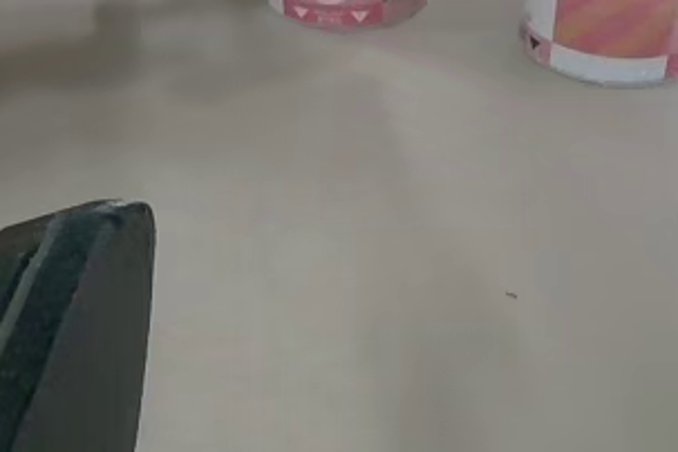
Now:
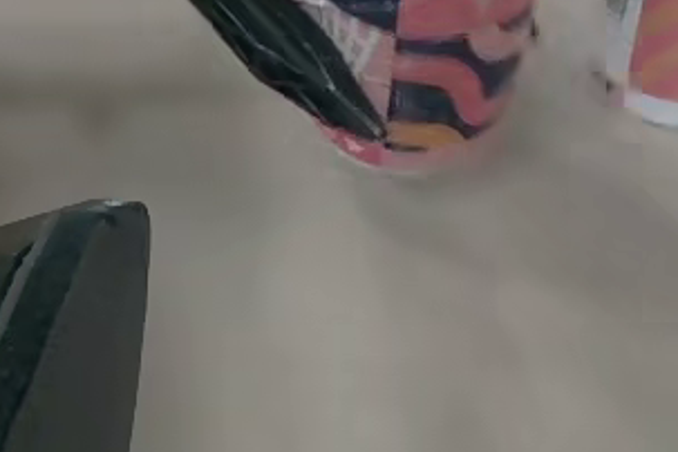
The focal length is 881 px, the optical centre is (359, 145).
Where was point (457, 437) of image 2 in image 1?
[333, 430]
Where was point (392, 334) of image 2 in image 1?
[274, 317]
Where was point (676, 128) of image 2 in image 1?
[607, 85]
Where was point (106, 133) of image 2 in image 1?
out of view
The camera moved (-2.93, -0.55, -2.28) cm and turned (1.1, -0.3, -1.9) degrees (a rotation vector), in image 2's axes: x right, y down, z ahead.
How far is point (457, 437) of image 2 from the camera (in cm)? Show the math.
In image 1: (333, 430)
Lens distortion: small
With the camera's turn undone = (333, 430) rotated by (-1.1, 0.3, 1.9) degrees = (328, 448)
Parallax in x = 328 - 457 = -129 px
Pixels from centre = 328 - 359 = -31 px
Depth = (focal length × move right - pixels from centre × move ahead) / parallax = (881 × (-2.93) - (-31) × (-2.28)) / (-129) = (-2581.33 - 70.68) / (-129) = -2652.01 / (-129) = 20.6 cm
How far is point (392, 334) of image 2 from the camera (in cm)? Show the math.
In image 1: (274, 317)
Lens distortion: small
With the camera's turn undone = (274, 317) rotated by (-1.1, 0.3, 1.9) degrees = (272, 332)
Parallax in x = 272 - 392 = -120 px
Pixels from centre = 272 - 359 = -87 px
Depth = (focal length × move right - pixels from centre × move ahead) / parallax = (881 × (-2.93) - (-87) × (-2.28)) / (-120) = (-2581.33 - 198.36) / (-120) = -2779.69 / (-120) = 23.2 cm
